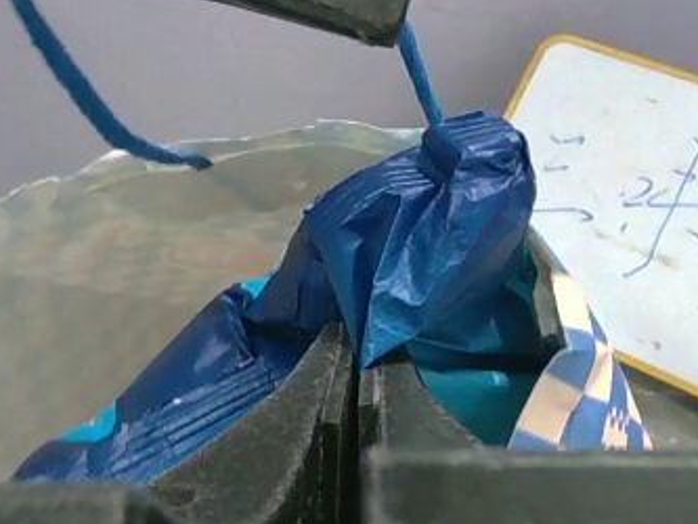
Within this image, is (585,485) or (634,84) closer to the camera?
(585,485)

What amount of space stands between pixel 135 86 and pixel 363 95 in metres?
0.18

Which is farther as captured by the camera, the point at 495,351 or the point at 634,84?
the point at 634,84

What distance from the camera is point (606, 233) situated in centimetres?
56.6

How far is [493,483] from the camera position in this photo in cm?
3.4

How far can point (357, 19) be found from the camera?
12.1cm

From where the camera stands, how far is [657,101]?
57.9cm

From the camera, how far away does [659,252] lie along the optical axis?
551 millimetres

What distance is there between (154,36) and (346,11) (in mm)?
487

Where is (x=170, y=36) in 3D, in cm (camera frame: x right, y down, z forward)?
(-12.3, -15.7, 57.7)

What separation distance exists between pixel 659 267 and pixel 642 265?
11mm

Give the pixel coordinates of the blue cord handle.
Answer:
(49,40)

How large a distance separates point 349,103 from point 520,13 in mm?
160

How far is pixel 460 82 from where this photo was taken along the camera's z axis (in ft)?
2.29

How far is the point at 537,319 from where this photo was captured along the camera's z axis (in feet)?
0.48

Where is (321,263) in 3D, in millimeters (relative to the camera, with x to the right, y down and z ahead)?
(-4, 0, 139)

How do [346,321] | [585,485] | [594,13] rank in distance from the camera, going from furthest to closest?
[594,13], [346,321], [585,485]

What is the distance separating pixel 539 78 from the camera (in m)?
0.61
